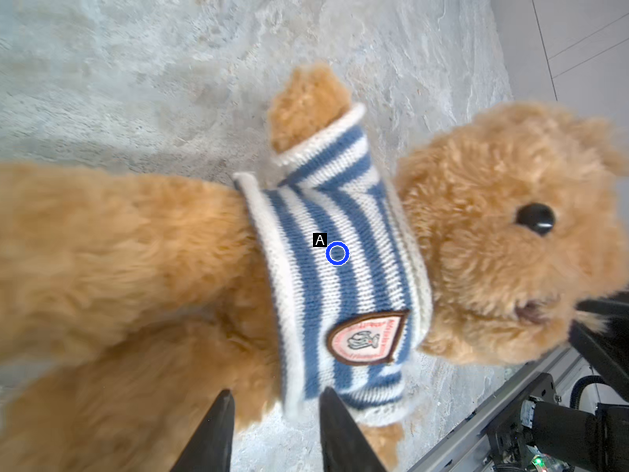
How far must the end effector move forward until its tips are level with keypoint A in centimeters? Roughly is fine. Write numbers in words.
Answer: Four centimetres.
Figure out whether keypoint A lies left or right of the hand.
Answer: Right.
